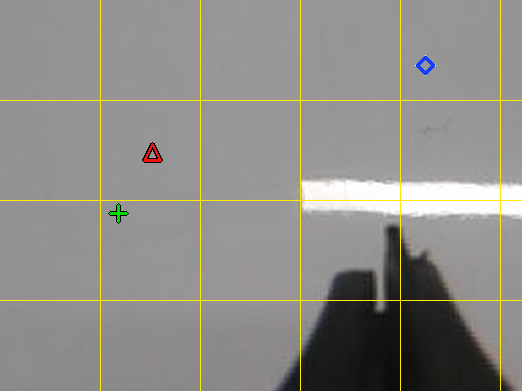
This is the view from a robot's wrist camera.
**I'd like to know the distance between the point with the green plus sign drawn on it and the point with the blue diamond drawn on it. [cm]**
11.5

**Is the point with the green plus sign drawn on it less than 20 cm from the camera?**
no

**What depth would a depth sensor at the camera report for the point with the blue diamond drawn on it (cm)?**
33.7

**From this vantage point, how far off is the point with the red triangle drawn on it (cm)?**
34.6

